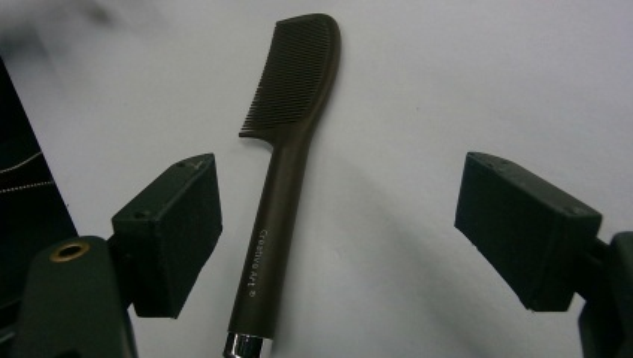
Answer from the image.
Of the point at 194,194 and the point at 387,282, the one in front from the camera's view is the point at 194,194.
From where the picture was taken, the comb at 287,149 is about one hundred seventy-one millimetres away.
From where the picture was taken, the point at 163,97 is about two hundred thirty-one millimetres away.
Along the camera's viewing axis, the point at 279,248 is one hundred forty-four millimetres out.
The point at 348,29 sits two hundred seventeen millimetres from the camera.
